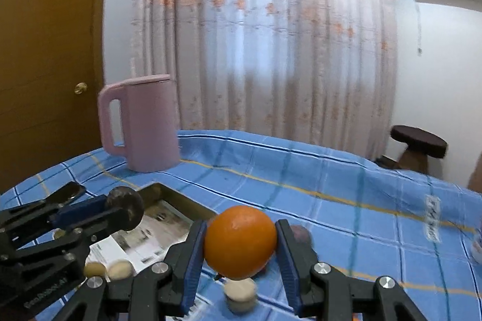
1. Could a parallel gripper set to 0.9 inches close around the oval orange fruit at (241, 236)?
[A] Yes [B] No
B
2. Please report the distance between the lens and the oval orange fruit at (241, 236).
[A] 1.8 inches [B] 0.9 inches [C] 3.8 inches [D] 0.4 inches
C
